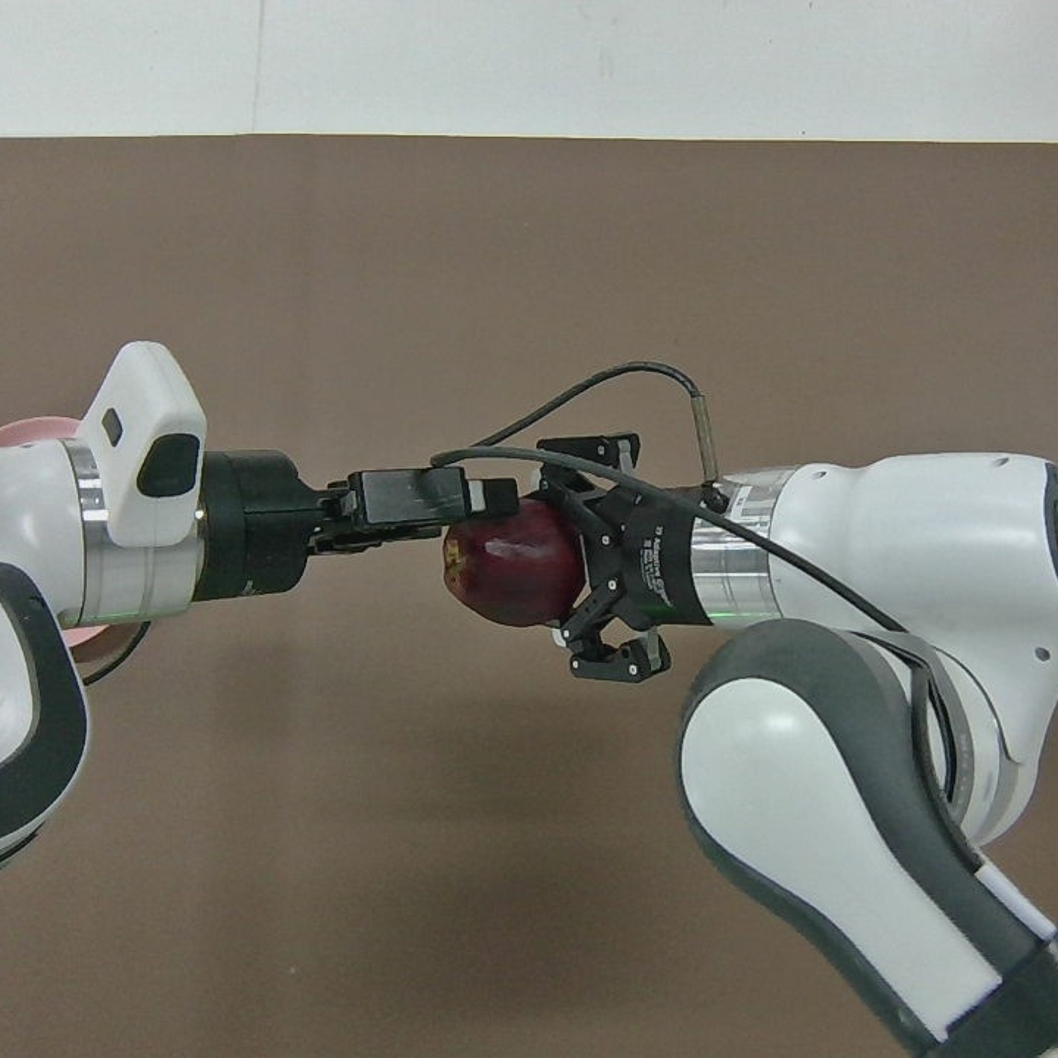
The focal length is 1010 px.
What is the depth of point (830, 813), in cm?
34.1
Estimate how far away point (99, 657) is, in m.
0.852
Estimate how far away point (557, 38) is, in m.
0.950
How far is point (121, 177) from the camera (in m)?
0.926
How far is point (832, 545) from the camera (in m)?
0.447
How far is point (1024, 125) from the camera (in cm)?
94.1
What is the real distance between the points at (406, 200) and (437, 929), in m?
0.640
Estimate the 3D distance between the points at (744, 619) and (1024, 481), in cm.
14.9
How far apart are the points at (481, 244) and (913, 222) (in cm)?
39.7
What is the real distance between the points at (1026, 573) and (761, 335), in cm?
54.9
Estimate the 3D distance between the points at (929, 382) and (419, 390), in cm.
45.4
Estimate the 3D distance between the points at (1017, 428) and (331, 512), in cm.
61.5
